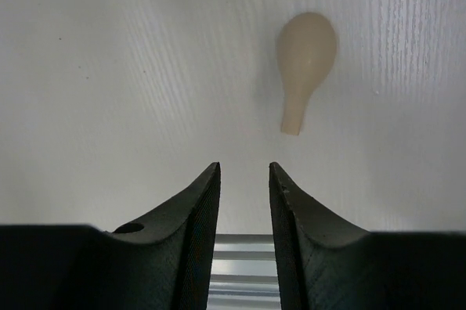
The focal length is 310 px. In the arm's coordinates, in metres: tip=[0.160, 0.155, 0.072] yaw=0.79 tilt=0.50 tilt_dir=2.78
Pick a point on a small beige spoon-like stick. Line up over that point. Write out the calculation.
Small beige spoon-like stick: at (307, 45)
Going straight down, the gripper lands at: (264, 117)
Error right in the image ~ 0.024 m
Error up in the image ~ 0.049 m
Image right, in the arm's axes = (cos(yaw), sin(yaw)) = (cos(0.79), sin(0.79)) = (0.704, 0.710)
Image up, in the arm's axes = (-sin(yaw), cos(yaw)) = (-0.710, 0.704)
Move = error right * image right + error up * image up = 0.024 * (0.704, 0.710) + 0.049 * (-0.710, 0.704) = (-0.018, 0.052) m
Target = tip + move = (0.160, 0.155) + (-0.018, 0.052) = (0.142, 0.207) m
Length of the move = sqrt((-0.018)**2 + 0.052**2) = 0.055 m
Already lined up (within 0.02 m)? 0.055 >= 0.02, so no
